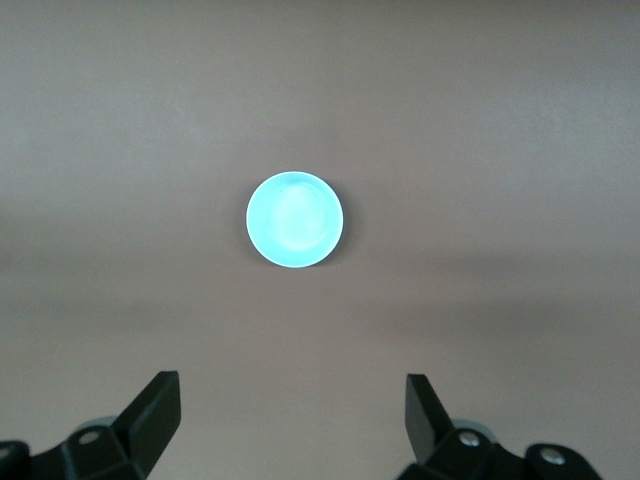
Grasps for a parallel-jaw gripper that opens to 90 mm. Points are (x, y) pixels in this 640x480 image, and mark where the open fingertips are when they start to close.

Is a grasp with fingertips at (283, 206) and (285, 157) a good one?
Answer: Yes

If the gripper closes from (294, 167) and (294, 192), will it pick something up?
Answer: Yes

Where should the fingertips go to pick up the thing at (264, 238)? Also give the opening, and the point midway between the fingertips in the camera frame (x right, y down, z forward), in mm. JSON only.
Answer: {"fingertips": [[260, 178], [283, 203]], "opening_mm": 44, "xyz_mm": [-65, -65, 500]}

